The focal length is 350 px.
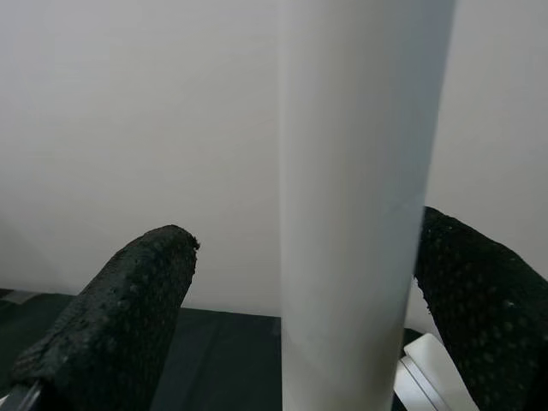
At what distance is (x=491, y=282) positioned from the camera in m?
0.066

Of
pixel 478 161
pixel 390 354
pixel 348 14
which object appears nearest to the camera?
pixel 348 14

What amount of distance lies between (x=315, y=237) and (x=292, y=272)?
1.3cm

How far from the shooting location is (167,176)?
49.3cm

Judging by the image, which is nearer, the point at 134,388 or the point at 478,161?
the point at 134,388

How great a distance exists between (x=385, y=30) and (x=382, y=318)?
0.063 m

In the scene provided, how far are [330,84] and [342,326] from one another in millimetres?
54

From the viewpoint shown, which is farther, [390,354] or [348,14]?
[390,354]

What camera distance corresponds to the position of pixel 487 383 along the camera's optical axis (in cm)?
6.5

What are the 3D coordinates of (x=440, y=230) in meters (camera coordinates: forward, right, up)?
(0.082, 0.038, -0.006)

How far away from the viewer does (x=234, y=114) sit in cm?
43.7

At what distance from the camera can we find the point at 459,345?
7.3 cm

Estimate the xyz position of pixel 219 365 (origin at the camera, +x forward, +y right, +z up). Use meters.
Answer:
(0.432, -0.072, -0.199)

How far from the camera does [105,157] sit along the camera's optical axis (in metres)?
0.491

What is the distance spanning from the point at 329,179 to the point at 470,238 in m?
0.036

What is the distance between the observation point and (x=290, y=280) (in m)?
0.085

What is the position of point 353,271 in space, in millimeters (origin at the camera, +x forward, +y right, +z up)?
(77, 17, -15)

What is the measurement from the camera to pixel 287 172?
7.5cm

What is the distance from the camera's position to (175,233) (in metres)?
0.089

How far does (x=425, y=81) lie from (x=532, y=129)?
420 mm

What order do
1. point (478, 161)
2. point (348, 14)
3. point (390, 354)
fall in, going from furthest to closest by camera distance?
point (478, 161) → point (390, 354) → point (348, 14)

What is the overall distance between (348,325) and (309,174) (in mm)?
38

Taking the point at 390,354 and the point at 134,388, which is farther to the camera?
the point at 390,354
